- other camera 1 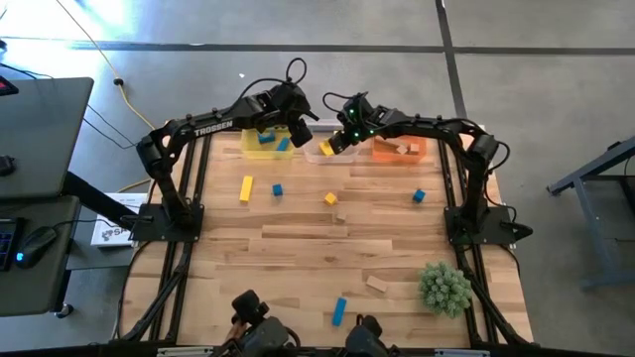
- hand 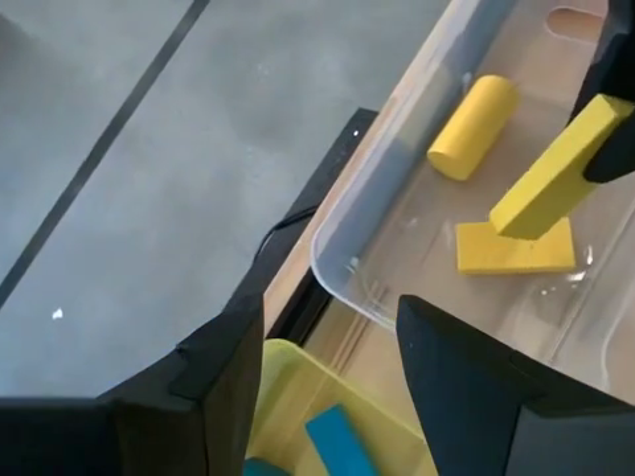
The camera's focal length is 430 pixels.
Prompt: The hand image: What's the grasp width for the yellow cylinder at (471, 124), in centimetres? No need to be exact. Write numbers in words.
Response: three centimetres

